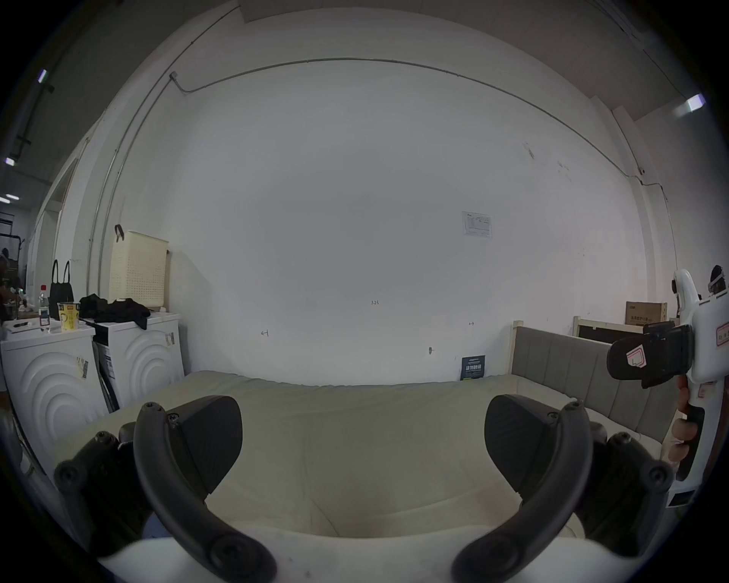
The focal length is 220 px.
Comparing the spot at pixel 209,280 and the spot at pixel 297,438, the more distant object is the spot at pixel 209,280.
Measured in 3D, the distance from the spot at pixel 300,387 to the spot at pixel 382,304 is 64 centimetres.
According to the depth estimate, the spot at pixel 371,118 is 121 centimetres from the camera.
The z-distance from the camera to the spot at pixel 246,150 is 116 centimetres.
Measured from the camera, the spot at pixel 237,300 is 116 centimetres away.
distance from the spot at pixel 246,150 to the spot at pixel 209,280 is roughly 94 centimetres
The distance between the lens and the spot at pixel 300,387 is 105 centimetres.
